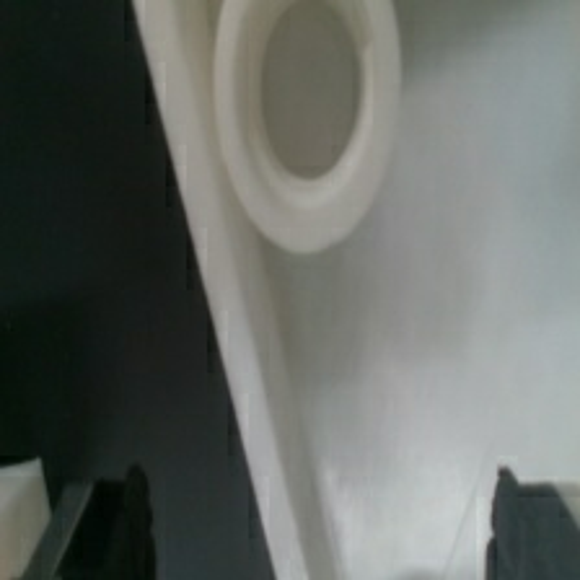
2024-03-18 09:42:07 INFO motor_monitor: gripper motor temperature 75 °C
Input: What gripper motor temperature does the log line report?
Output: The log line reports a gripper motor temperature of 75 °C.
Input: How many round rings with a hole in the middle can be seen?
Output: Just one
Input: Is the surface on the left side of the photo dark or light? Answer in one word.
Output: Dark
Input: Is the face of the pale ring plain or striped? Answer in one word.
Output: Plain
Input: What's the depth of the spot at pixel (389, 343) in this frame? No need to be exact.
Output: 0.11 m.
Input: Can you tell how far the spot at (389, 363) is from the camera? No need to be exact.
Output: 0.11 m.
